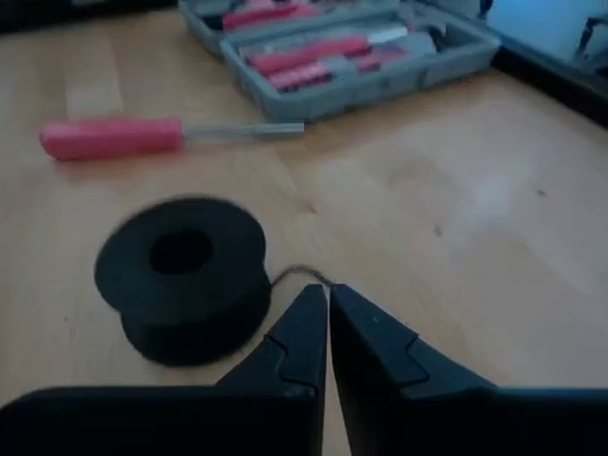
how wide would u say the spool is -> 6.1 cm
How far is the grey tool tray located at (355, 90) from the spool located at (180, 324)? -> 20.9 cm
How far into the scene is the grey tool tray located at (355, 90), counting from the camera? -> 28.5 cm
